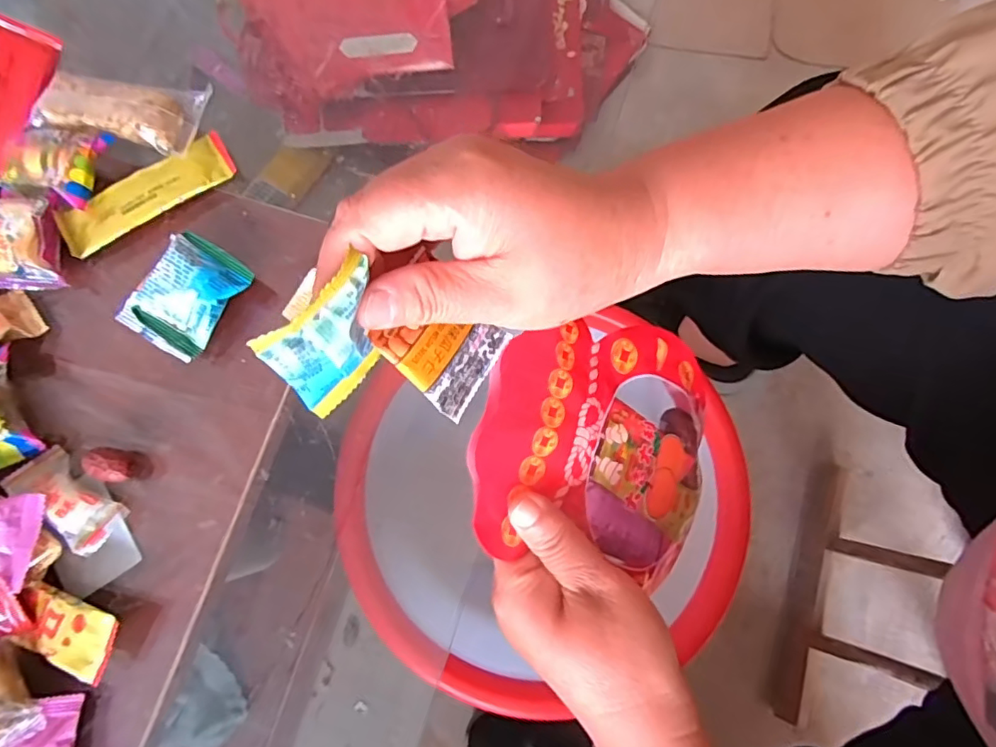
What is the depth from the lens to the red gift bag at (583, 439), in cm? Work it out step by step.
Opposite edges: (645, 325), (647, 591)
Physical span parallel to the image plane ≈ 14.4 cm
Apparent span = √((647 − 645)² + (591 − 325)²) = 266 px
Focal length ≈ 540 px
Distance = focal length × physical span / apparent span = 540 × 14.4 / 266 = 29.2 cm
